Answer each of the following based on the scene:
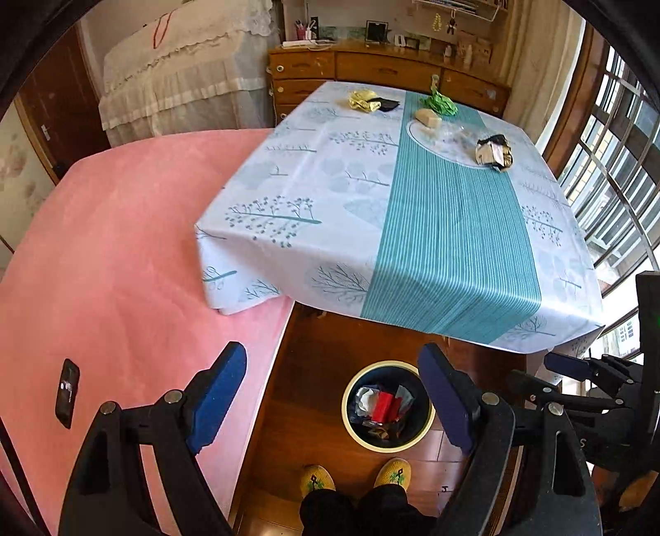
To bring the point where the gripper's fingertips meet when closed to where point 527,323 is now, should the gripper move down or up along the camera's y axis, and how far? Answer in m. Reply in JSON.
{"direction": "down", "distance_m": 0.028}

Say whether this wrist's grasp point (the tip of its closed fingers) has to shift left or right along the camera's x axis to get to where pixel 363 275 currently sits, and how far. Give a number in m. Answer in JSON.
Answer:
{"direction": "right", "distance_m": 0.040}

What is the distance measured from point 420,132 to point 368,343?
2.292 ft

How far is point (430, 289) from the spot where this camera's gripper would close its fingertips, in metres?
0.191

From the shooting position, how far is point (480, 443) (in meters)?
0.053

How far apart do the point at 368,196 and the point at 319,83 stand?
1.088 meters

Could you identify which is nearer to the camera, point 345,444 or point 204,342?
point 204,342

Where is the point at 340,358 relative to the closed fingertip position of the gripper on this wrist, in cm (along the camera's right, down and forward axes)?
(4.2, 24.5, 72.9)

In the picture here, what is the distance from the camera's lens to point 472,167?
1.248ft

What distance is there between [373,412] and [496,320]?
50.0cm

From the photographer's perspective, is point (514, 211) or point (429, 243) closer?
point (429, 243)

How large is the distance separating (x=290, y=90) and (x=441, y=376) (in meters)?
1.417

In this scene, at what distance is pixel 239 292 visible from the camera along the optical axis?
386 millimetres

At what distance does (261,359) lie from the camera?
1.517 feet

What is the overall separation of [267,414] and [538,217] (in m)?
0.921

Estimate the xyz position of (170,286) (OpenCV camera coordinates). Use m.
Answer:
(-0.301, 0.015, 0.416)

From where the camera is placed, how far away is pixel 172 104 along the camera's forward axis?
3.369ft

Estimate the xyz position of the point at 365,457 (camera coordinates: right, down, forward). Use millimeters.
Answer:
(122, 595, 687)

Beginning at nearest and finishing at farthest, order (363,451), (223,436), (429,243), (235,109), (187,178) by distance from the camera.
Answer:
1. (429,243)
2. (223,436)
3. (187,178)
4. (363,451)
5. (235,109)

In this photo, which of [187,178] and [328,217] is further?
[187,178]

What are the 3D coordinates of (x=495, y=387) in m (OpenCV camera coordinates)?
(0.652, 0.425, 0.772)

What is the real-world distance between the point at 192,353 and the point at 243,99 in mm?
1286

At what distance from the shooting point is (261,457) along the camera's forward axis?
68.1cm

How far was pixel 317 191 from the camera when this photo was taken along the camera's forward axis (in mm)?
336

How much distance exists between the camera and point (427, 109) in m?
0.458

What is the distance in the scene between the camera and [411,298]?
12.05 inches

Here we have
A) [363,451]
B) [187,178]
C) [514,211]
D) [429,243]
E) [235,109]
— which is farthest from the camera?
[235,109]
